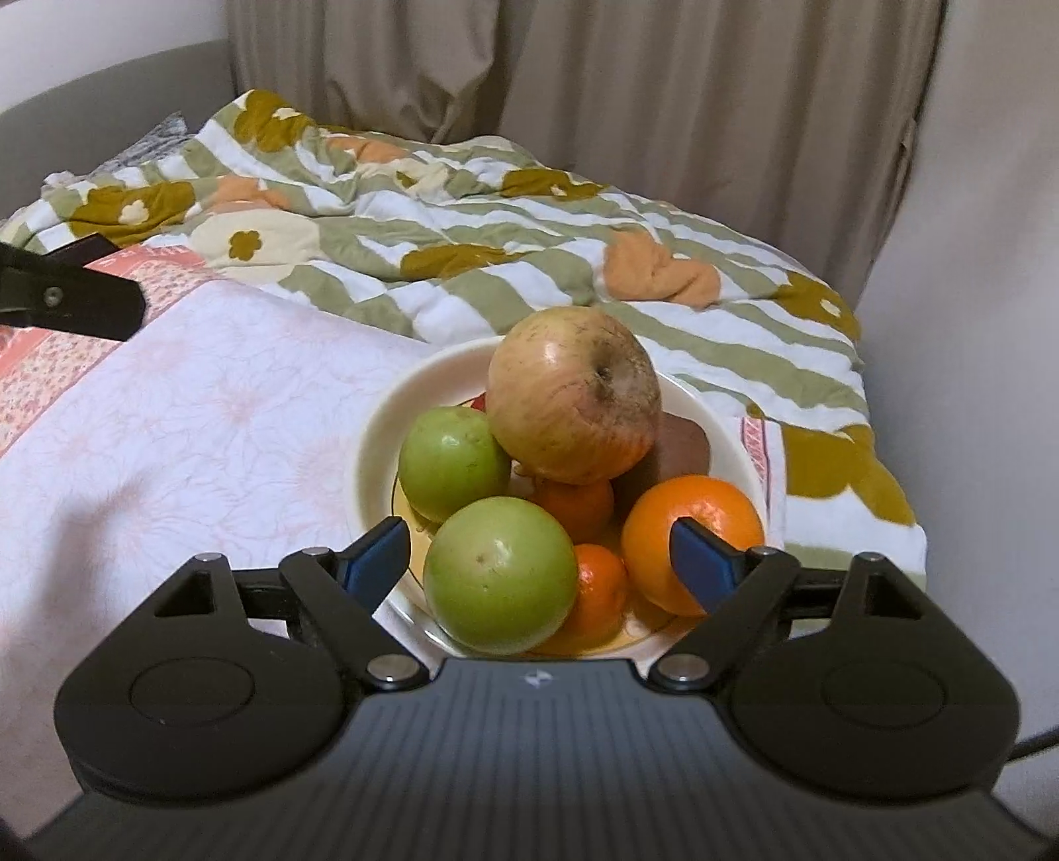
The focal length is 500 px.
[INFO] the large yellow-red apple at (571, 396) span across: 6.9 cm
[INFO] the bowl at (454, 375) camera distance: 27.2 cm
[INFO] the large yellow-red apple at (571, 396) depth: 17.8 cm
